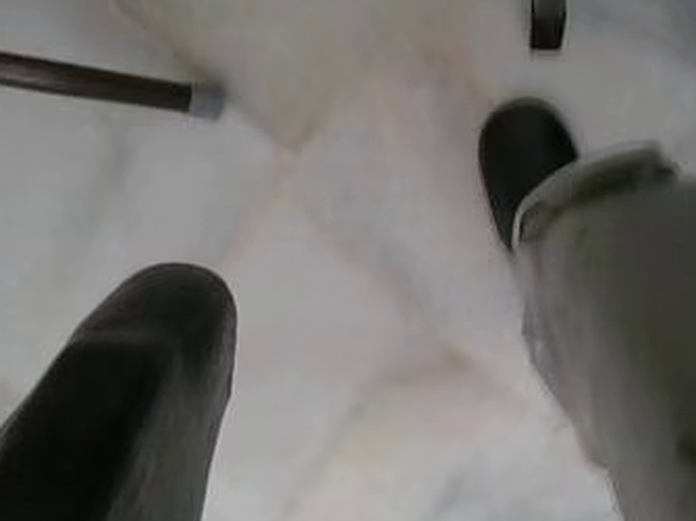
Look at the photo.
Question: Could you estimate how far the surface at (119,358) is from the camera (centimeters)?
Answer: ~7.4 cm.

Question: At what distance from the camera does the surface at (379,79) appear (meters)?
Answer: ~0.600 m.

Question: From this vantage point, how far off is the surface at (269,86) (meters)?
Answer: ~0.612 m.

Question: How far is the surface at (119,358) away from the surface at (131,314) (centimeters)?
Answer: ~1.0 cm.

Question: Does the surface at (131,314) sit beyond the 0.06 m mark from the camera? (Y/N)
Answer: Y.

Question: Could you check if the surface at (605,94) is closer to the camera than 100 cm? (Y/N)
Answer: Y.

